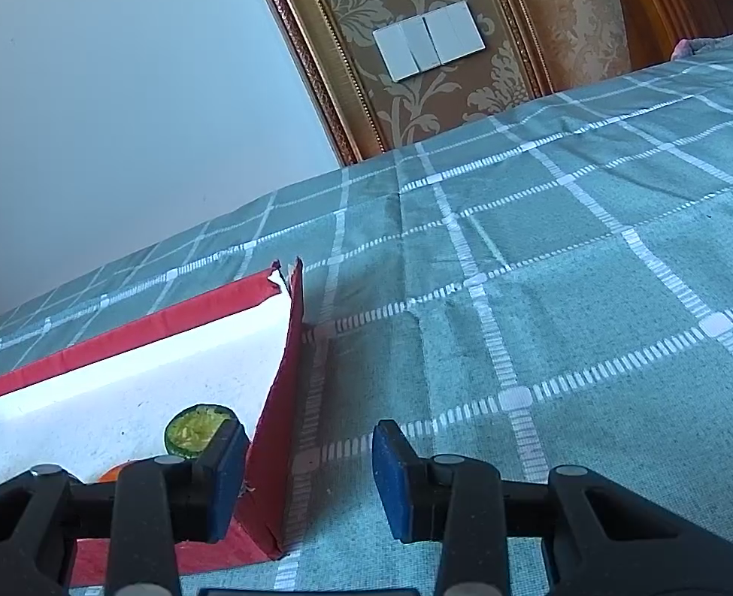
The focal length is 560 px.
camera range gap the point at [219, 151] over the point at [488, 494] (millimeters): 788
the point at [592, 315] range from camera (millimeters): 236
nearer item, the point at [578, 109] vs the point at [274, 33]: point at [578, 109]
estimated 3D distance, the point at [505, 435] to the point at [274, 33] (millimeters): 804
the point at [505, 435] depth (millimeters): 195
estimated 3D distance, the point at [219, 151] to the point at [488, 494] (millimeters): 871
